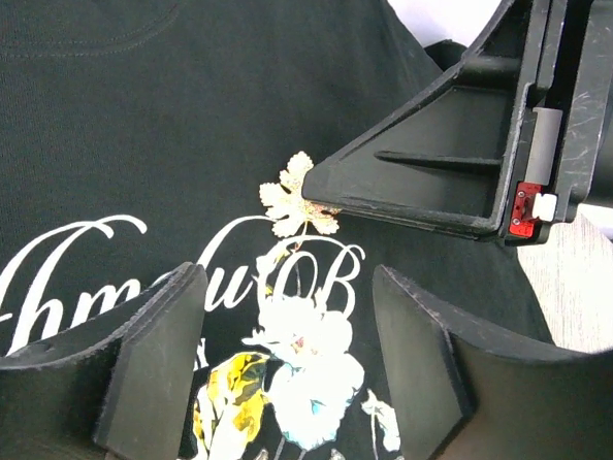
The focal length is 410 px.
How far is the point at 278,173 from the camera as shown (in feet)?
0.628

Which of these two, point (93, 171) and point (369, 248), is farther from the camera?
point (369, 248)

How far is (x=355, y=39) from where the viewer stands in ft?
0.849

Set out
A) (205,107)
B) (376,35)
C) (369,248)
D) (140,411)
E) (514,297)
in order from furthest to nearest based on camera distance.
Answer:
(376,35)
(514,297)
(369,248)
(205,107)
(140,411)

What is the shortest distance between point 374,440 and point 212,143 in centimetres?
14.5

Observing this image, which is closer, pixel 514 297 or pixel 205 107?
pixel 205 107

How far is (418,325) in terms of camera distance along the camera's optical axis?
0.326 ft

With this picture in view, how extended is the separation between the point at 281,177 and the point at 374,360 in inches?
3.72

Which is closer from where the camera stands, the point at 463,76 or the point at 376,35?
the point at 463,76

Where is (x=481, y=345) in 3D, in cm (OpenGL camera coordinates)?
(3.3, -2.2, -7.7)

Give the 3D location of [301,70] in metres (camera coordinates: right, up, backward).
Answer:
(-0.003, 0.088, -0.222)

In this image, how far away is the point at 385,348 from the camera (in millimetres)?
133

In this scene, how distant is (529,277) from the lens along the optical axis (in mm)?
286

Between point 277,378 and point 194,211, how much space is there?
0.074 m

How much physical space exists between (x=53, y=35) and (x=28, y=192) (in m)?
0.066

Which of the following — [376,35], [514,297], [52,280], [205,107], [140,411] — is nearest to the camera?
[140,411]

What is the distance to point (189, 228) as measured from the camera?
16.0 centimetres

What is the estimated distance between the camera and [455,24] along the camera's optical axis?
0.330 meters

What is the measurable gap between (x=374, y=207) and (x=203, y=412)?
0.317ft

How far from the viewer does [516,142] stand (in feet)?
0.436

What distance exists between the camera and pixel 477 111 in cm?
15.0

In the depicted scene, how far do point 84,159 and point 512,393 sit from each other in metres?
0.149

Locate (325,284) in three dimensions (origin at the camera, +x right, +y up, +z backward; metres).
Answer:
(0.009, -0.025, -0.185)
